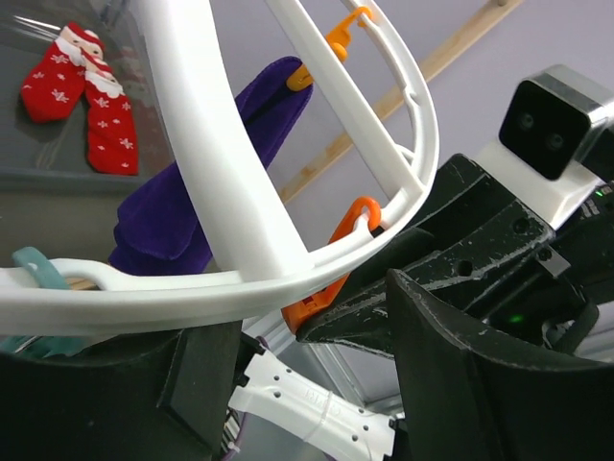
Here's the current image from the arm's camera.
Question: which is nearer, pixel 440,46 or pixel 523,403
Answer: Looks like pixel 523,403.

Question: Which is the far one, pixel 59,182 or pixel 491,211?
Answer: The farther one is pixel 59,182.

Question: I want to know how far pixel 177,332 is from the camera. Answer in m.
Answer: Roughly 0.086m from the viewpoint.

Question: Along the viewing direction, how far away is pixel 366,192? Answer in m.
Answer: It's 0.619m away.

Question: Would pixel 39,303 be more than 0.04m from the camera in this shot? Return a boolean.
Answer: true

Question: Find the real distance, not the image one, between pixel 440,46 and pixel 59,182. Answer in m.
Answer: Close to 0.573m.

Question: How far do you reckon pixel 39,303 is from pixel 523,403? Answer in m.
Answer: Best guess: 0.090m.

